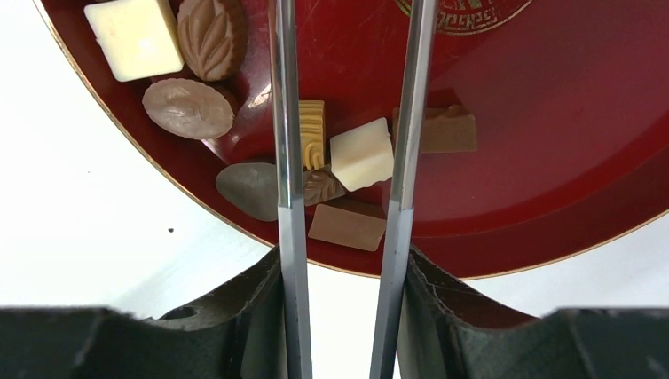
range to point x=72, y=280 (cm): 23.5
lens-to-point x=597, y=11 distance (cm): 15.1
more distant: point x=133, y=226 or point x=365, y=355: point x=365, y=355
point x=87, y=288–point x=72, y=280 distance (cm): 1.0
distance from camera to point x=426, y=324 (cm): 7.1
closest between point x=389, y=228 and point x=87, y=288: point x=389, y=228
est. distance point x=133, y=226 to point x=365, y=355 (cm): 17.7
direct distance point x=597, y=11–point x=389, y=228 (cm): 13.3
